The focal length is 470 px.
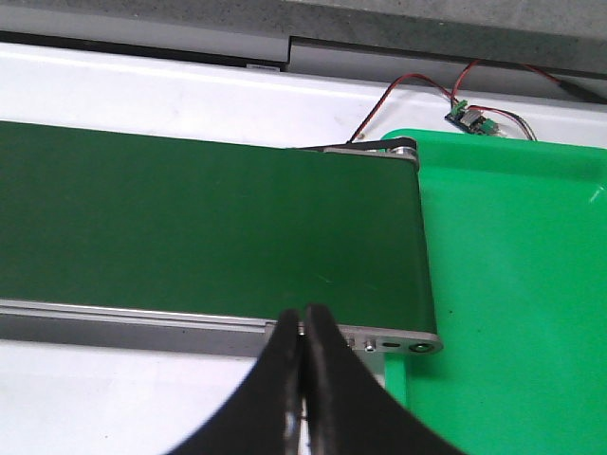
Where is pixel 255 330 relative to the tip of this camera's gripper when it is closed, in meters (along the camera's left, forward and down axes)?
(0.031, 0.175, 0.039)

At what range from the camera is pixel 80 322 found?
0.294 m

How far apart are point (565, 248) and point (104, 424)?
39.7 centimetres

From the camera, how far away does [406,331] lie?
292 millimetres

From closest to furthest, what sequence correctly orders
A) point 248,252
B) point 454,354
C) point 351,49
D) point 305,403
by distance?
1. point 305,403
2. point 248,252
3. point 454,354
4. point 351,49

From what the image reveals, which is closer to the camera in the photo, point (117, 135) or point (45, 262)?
point (45, 262)

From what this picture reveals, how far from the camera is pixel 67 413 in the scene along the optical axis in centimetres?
31.1

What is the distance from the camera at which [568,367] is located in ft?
1.168

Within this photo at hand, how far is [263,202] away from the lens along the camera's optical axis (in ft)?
1.124

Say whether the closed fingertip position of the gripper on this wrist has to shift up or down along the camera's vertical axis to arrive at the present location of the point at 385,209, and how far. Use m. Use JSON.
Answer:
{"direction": "up", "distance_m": 0.037}

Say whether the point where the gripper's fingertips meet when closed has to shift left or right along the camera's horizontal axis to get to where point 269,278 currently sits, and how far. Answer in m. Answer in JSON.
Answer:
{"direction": "left", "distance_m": 0.023}

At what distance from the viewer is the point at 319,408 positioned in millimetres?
75

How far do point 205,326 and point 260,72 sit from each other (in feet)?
1.088

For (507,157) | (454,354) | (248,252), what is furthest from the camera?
(507,157)

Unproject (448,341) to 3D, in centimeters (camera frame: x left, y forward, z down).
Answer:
(-11.3, 36.0, 9.6)

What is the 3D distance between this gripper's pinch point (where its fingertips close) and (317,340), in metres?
0.025

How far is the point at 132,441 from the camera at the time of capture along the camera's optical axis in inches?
12.01

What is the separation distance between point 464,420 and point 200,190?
247mm

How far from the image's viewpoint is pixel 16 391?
316 mm

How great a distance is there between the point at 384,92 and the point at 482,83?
114 millimetres

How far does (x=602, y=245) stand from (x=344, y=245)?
0.264 metres

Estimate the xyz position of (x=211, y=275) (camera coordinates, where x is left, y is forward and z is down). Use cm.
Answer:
(5.8, 30.4, 3.8)

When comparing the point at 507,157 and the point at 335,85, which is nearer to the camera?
the point at 507,157

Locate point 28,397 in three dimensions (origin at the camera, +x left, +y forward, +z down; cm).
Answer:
(18.1, 31.4, 12.1)

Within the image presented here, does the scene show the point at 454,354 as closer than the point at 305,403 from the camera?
No

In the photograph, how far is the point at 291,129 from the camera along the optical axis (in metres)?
0.483

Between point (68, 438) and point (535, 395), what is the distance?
0.321 metres
